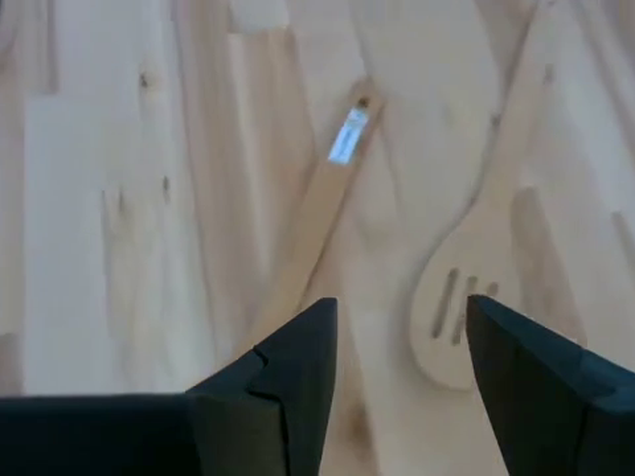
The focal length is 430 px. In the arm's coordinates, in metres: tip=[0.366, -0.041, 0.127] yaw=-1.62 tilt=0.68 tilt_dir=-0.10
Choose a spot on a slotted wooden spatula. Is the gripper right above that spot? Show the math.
Slotted wooden spatula: pixel (468, 269)
Going straight down, the gripper lands at: (376, 355)
Gap right in the image: about 0.056 m
Gap up in the image: about 0.050 m
Image right, in the arm's axes = (cos(yaw), sin(yaw)) = (cos(-1.62), sin(-1.62)) = (-0.049, -0.999)
Image up, in the arm's axes = (-sin(yaw), cos(yaw)) = (0.999, -0.049)
Move = gap right * image right + gap up * image up = 0.056 * (-0.049, -0.999) + 0.050 * (0.999, -0.049) = (0.047, -0.058) m
New position = tip + move = (0.366, -0.041) + (0.047, -0.058) = (0.413, -0.099) m
Length of the move = sqrt(0.047^2 + (-0.058)^2) = 0.075 m
Lined up (within 0.02 m)? 0.075 >= 0.02, so no
